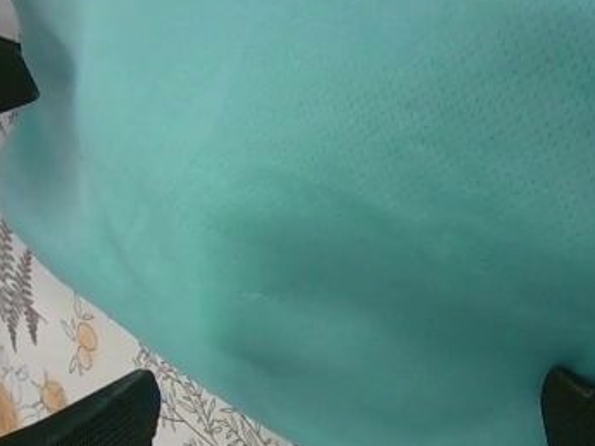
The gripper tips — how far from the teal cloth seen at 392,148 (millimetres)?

53 mm, roughly.

